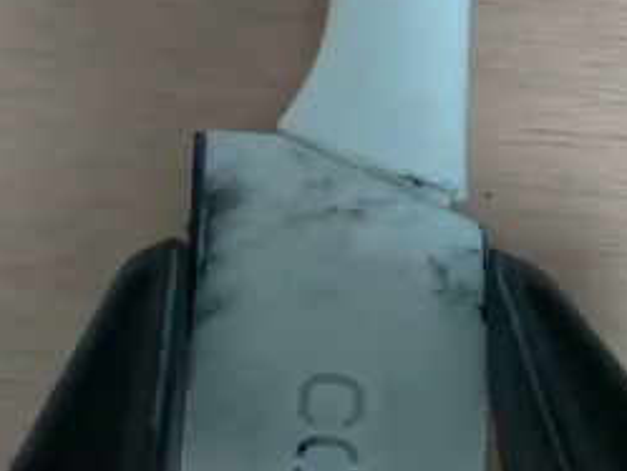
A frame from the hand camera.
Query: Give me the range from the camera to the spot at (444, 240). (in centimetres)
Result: Approx. 12 cm
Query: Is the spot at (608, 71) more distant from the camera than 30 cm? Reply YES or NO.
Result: NO
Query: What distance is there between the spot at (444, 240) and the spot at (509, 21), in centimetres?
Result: Approx. 4 cm
